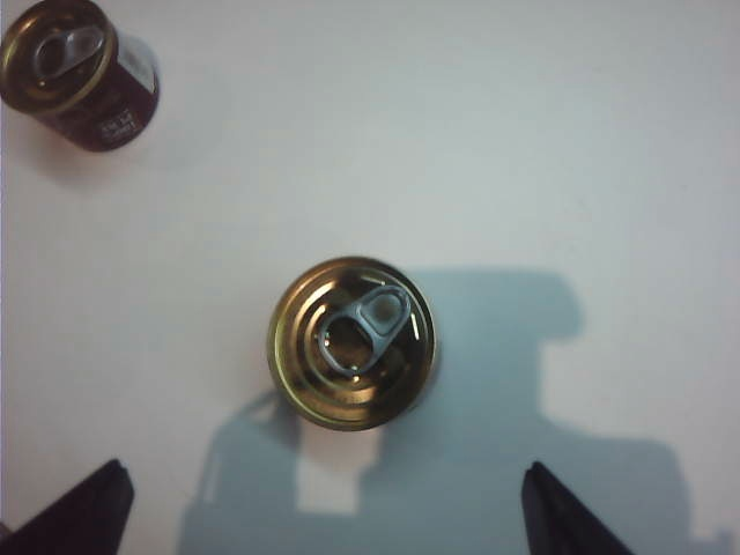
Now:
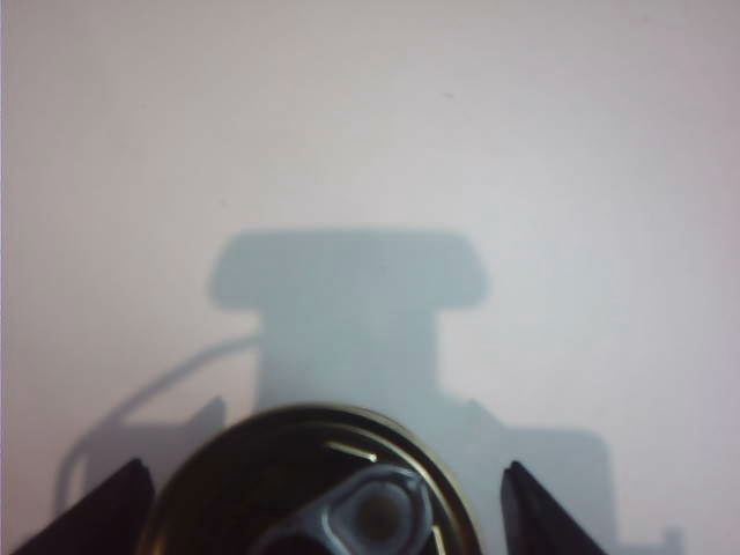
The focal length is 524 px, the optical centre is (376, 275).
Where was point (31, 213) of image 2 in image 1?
out of view
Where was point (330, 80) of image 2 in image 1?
out of view
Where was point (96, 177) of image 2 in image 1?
out of view
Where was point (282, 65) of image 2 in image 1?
out of view
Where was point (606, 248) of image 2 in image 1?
out of view
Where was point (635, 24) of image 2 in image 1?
out of view
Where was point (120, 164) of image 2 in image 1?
out of view
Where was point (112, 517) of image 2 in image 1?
on the gripper
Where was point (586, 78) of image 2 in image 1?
out of view
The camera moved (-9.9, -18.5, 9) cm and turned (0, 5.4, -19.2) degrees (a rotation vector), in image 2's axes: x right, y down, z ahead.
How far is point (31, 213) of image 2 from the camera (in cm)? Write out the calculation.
Same point in image 1: out of view, so can't triangulate
Estimated depth ≈ 17.8 cm
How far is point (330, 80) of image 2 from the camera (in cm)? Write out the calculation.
Same point in image 1: out of view, so can't triangulate
Estimated depth ≈ 18.7 cm
